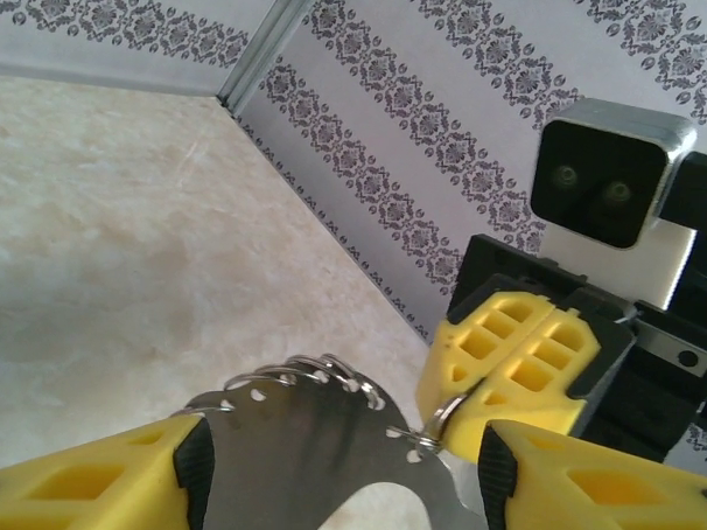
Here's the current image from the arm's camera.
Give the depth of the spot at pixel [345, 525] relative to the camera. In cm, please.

39.2

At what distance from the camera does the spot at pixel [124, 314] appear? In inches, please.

15.1

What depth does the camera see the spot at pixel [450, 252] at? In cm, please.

73.4

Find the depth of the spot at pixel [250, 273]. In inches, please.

20.8

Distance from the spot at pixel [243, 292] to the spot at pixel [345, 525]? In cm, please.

25.1

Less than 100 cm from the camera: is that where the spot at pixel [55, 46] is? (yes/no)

Yes.

